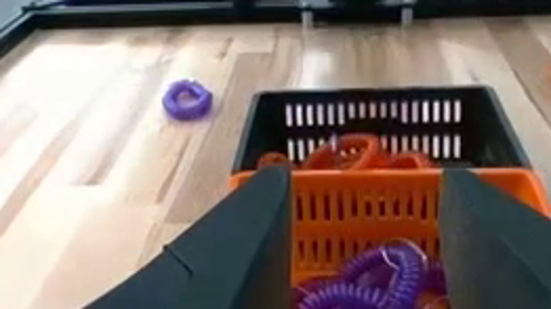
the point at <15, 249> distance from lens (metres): 0.413
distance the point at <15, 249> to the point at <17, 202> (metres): 0.058
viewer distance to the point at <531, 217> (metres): 0.086
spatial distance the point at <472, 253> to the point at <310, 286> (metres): 0.265
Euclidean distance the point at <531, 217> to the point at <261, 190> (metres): 0.036
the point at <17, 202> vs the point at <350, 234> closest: point at <350, 234>
